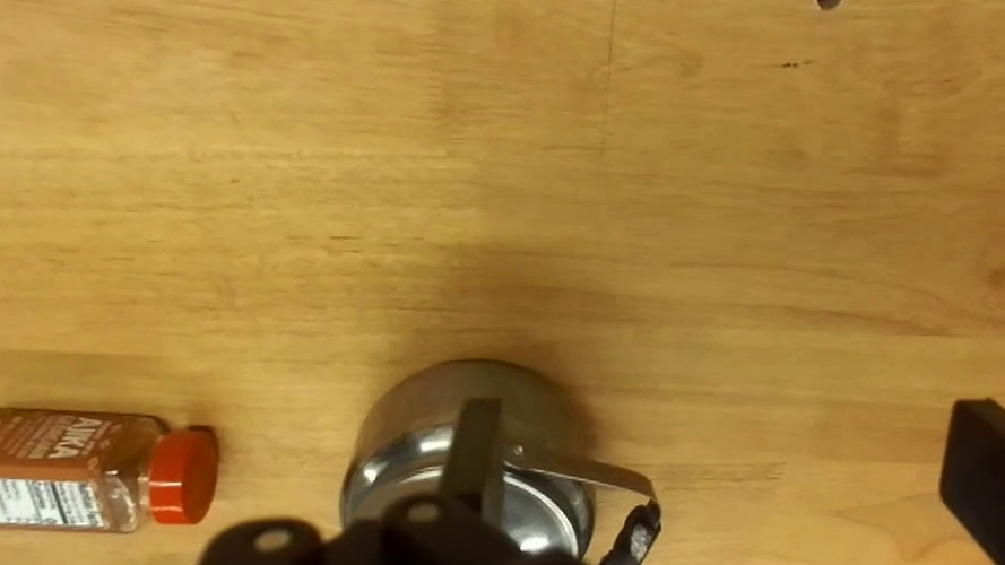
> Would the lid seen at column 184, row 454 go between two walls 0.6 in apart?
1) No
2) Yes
1) No
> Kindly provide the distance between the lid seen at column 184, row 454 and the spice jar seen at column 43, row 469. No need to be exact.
2 in
